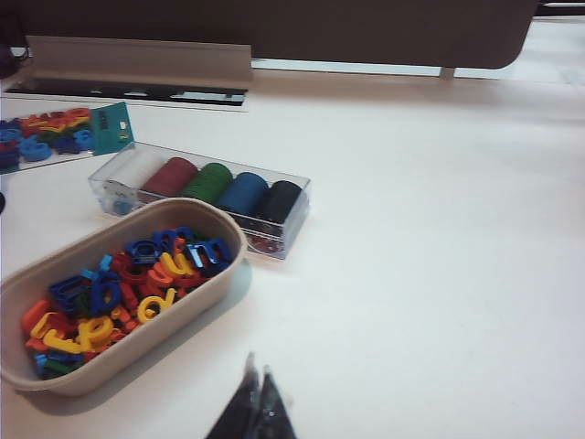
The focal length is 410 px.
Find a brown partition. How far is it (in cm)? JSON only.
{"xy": [273, 26], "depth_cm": 65.5}
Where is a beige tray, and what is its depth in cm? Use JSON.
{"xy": [205, 302], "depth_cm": 31.8}
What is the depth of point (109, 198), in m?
0.417
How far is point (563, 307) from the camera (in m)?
0.347
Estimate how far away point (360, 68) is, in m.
0.713
